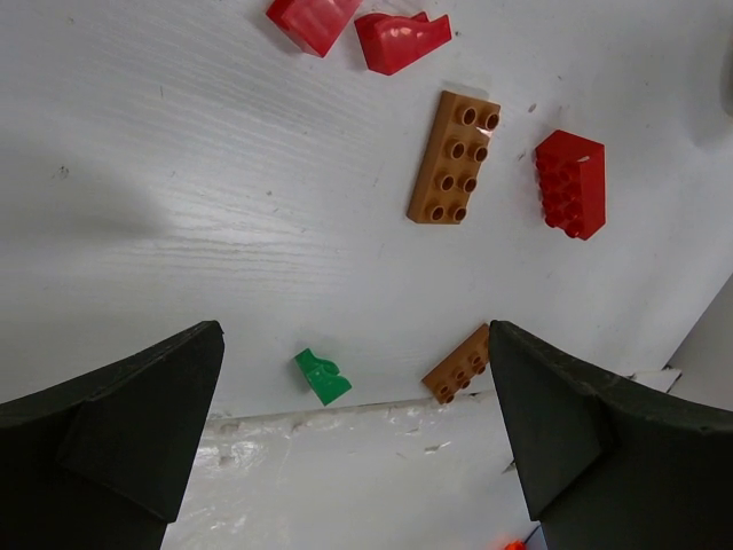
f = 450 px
<question>The tiny green plastic brick — left of the gripper or not?
A. Yes
B. No</question>
<answer>A</answer>
<question>Figure out the distance from the fingertips to the red lego @ (570, 160).
A. 17.0 cm
B. 8.7 cm</question>
<answer>A</answer>
<question>How much further along its pointing direction must the tool tip go to reach the level of the tiny green plastic brick?
A. 5.5 cm
B. 9.4 cm
C. 3.3 cm
D. 15.8 cm</question>
<answer>C</answer>
